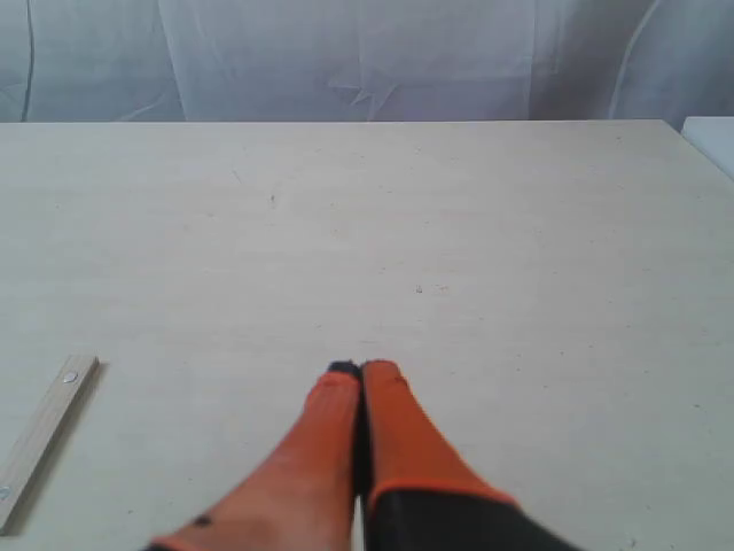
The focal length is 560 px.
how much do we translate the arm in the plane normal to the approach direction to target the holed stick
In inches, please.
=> Left: 6.8 inches and down: 5.2 inches
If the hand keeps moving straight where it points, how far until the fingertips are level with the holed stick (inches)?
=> About 6.2 inches
